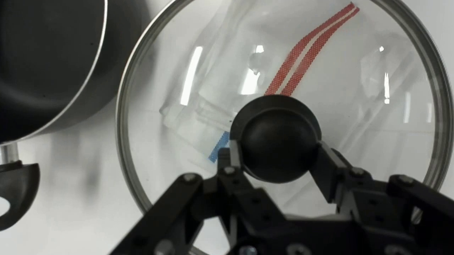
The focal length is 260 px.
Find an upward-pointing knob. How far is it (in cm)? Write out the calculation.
Position in the image: (280, 138)
Opposite edges: (258, 97), (297, 178)
Size in the image = sqrt((297 - 258)^2 + (178 - 97)^2) = 90 px
Actual size ≈ 5.7 cm
Depth = focal length * actual size / size in the image = 260 * 5.7 / 90 = 16.5 cm
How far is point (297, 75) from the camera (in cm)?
27.0
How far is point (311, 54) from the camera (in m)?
0.267
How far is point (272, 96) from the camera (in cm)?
17.2
